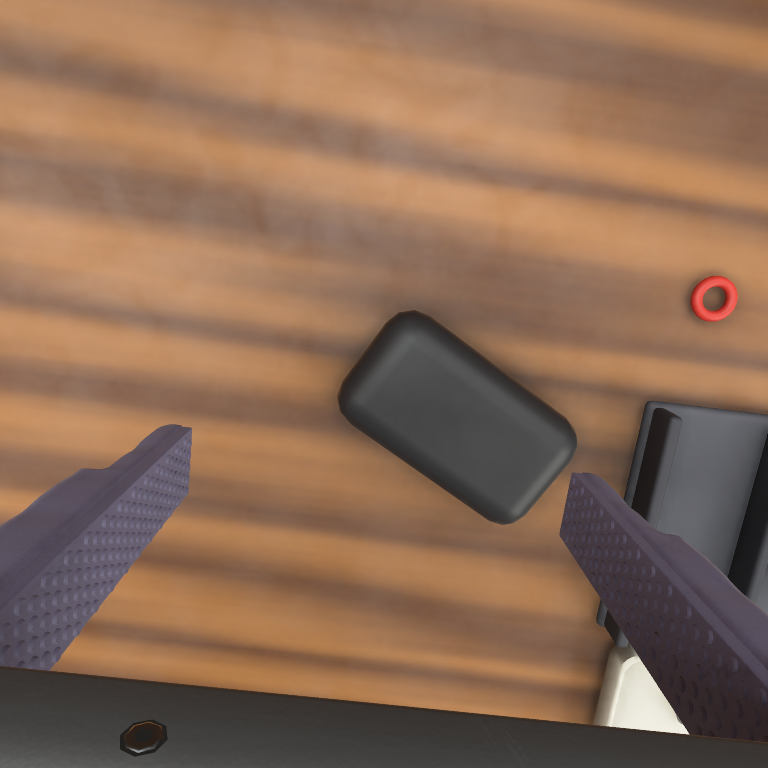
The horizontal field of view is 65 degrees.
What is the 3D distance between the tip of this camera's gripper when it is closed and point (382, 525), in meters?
0.10

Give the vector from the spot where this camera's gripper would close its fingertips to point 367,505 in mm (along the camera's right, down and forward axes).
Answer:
(-7, 26, 89)

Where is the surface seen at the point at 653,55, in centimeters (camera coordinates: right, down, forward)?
(11.3, -13.8, 25.2)

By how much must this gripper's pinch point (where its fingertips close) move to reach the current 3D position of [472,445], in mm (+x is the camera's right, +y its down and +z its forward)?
(40, -7, 53)

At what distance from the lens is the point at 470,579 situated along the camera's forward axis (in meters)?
0.30

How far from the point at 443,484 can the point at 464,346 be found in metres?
0.06

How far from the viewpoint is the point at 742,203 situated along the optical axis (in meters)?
0.27

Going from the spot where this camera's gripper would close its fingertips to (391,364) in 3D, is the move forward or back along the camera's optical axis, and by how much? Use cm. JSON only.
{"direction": "forward", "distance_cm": 4.6}

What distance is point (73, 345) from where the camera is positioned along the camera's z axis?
0.28 meters

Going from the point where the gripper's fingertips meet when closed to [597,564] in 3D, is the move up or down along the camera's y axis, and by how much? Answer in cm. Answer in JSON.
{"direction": "down", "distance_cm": 1.9}

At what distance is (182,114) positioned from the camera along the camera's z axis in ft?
0.83

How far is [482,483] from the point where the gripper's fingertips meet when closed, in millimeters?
73

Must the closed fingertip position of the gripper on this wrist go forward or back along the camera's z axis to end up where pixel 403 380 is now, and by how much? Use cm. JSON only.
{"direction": "forward", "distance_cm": 4.7}

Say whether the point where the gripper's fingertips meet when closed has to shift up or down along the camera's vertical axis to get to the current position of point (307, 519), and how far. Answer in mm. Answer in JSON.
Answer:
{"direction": "down", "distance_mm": 33}

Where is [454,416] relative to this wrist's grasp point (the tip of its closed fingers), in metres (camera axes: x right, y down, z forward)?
(0.031, -0.020, 0.051)

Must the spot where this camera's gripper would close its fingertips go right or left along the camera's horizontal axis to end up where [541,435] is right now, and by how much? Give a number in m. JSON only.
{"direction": "right", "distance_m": 0.069}

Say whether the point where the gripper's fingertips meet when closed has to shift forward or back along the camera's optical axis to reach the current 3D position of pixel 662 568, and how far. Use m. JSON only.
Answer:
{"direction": "back", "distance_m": 0.063}

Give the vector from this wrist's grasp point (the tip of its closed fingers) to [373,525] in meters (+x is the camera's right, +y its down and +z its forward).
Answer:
(-0.004, 0.036, 0.091)

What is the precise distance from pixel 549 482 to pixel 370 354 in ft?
0.32

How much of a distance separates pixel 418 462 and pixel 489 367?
52 millimetres
